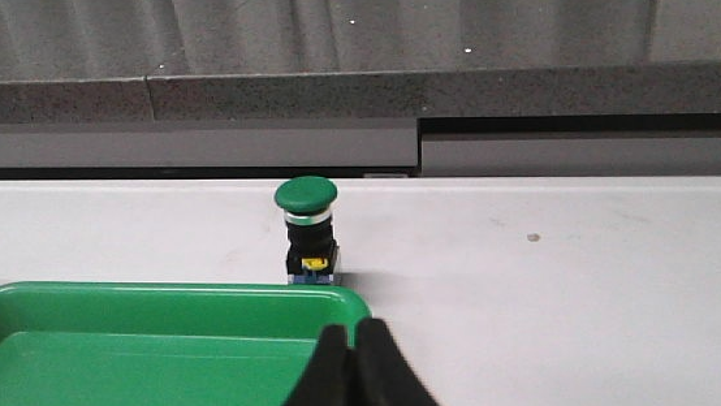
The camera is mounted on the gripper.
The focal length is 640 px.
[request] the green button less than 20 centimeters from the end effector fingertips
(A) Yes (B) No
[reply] (B)
